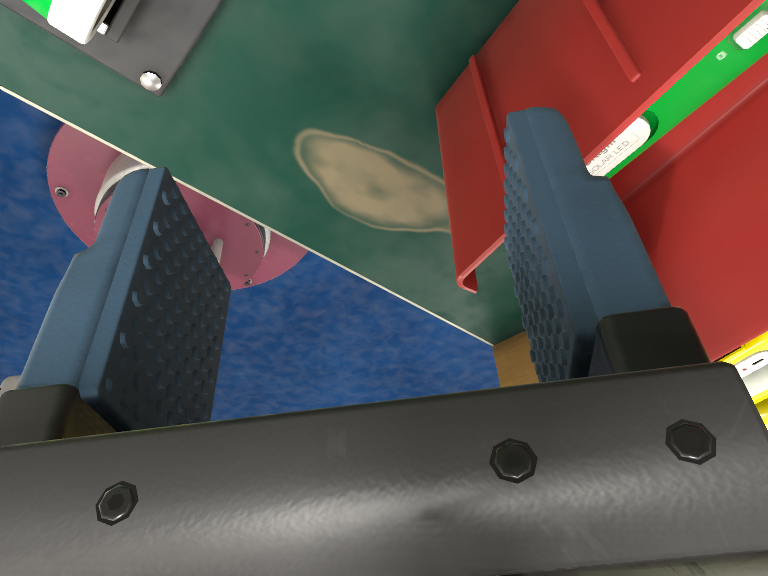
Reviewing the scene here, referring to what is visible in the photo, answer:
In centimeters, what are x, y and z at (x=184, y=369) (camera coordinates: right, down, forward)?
(-3.8, 1.6, 11.4)

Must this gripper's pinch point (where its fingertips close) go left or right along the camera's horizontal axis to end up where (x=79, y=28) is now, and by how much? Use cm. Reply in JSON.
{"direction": "left", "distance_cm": 10.3}

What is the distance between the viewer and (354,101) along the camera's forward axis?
31.7 cm

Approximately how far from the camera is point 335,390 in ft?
6.458

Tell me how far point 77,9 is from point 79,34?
1.2cm

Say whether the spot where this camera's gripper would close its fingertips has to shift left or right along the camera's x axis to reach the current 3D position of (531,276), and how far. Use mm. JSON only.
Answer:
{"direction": "right", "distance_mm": 33}

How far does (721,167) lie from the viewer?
1.059 ft

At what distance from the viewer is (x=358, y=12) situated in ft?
0.924

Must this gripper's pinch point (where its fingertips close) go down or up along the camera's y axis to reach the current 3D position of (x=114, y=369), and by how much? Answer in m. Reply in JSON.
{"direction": "down", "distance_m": 0.029}

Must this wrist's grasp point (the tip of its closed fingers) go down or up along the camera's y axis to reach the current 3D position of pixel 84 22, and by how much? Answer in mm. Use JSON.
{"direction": "up", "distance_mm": 78}

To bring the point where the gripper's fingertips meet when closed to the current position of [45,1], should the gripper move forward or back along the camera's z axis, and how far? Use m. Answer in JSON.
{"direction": "forward", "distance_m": 0.081}

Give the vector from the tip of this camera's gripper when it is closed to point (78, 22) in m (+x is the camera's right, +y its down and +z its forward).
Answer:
(-0.102, -0.078, 0.085)

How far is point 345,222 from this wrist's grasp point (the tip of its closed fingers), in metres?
0.255

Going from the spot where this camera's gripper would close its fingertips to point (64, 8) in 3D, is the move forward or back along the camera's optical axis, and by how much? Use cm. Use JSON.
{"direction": "forward", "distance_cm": 8.1}

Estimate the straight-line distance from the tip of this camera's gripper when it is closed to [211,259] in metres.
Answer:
0.034

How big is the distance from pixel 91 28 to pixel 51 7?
0.53 inches

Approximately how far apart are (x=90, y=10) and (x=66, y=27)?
0.016 m

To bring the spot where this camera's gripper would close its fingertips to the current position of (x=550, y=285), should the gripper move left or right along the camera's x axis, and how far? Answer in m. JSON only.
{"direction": "right", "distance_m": 0.033}

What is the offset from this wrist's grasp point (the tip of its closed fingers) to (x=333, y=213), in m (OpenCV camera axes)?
(-0.025, -0.030, 0.247)

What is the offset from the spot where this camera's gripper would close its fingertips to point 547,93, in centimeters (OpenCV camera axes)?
(7.0, -5.8, 10.0)
